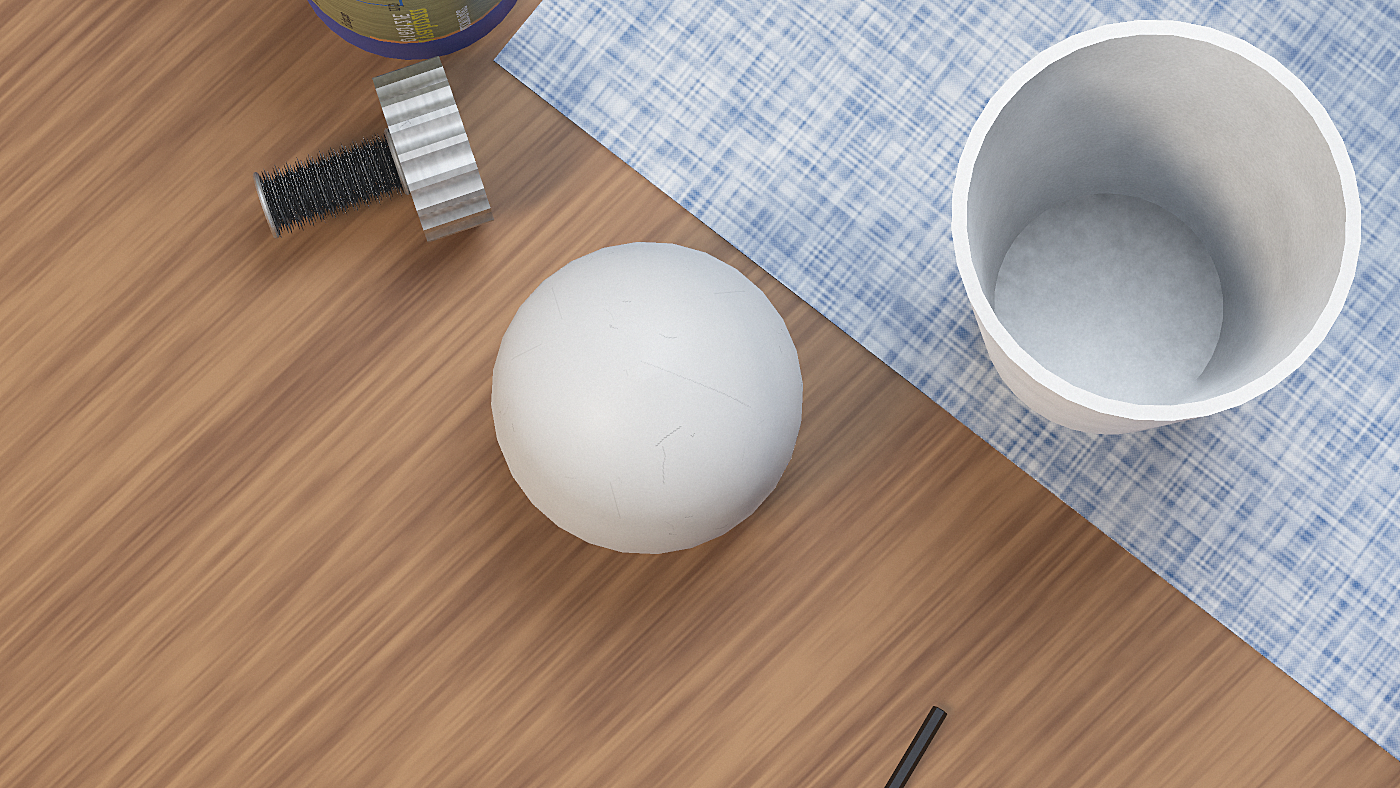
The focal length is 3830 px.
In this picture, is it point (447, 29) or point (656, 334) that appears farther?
point (447, 29)

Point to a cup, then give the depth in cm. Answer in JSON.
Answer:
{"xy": [1153, 226], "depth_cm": 85.3}

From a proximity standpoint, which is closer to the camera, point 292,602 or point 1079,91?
point 1079,91

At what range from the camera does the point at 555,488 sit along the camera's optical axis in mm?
799

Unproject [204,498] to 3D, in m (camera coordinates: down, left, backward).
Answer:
(0.023, 0.110, -0.849)

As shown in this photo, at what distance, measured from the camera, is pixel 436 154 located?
2.703 ft

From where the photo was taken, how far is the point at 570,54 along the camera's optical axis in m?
0.864

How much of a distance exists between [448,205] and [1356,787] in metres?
0.236

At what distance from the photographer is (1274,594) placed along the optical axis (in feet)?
2.768

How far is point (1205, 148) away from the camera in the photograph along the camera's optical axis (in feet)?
2.668

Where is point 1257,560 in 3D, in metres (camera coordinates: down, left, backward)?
(0.037, -0.123, -0.845)

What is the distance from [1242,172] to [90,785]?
0.283 meters

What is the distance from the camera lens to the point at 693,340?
789 mm

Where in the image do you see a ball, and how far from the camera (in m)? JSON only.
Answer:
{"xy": [647, 397], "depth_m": 0.785}

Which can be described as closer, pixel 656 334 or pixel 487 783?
pixel 656 334

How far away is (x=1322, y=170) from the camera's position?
769mm

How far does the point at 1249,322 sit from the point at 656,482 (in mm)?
136

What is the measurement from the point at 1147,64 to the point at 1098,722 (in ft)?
0.497

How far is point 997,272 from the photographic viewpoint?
849 millimetres
